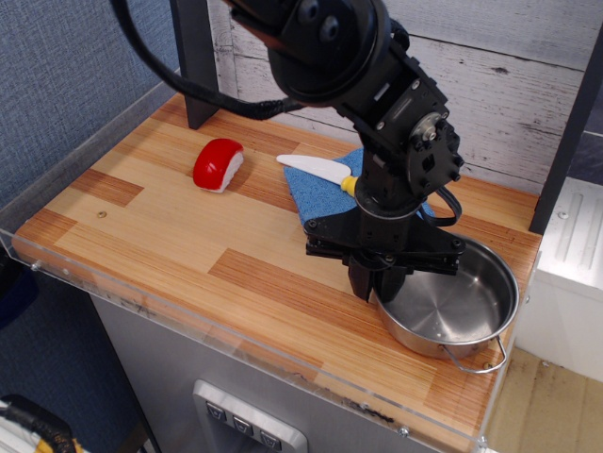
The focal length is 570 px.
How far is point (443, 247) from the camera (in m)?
0.361
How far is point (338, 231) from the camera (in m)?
0.371
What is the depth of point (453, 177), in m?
0.319
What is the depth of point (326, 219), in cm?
37.7
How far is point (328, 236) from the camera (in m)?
0.369
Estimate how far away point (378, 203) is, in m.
0.327
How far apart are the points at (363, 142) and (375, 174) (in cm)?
1.9
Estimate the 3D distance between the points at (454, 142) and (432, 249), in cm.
7.9
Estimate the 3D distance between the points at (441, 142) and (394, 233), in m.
0.081
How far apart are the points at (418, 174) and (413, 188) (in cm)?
1.0
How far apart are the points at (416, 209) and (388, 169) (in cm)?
3.9
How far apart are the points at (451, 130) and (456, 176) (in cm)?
2.6
